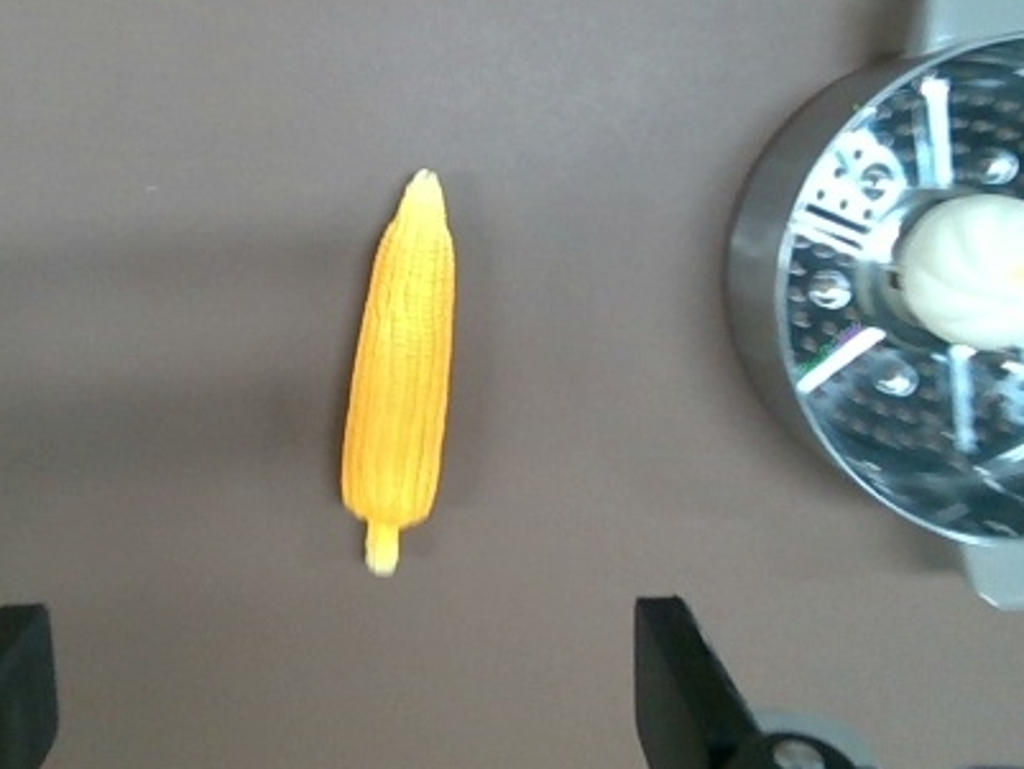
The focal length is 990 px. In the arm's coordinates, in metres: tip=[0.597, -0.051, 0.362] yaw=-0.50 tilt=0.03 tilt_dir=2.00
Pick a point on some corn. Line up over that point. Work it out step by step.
Corn: at (402, 358)
Where the gripper would land: (400, 308)
Offset right in the picture ≈ 0.000 m
Offset up in the picture ≈ -0.025 m
Picture right, in the arm's axes = (cos(yaw), sin(yaw)) = (cos(-0.50), sin(-0.50)) = (0.878, -0.479)
Picture up, in the arm's axes = (-sin(yaw), cos(yaw)) = (0.479, 0.878)
Move = offset right * picture right + offset up * picture up = 0.000 * (0.878, -0.479) + (-0.025) * (0.479, 0.878) = (-0.012, -0.022) m
Goal = tip + move = (0.597, -0.051) + (-0.012, -0.022) = (0.585, -0.073) m
Length of the move = sqrt((-0.012)^2 + (-0.022)^2) = 0.025 m
Lined up before moving (within 0.02 m)? 0.025 >= 0.02, so no
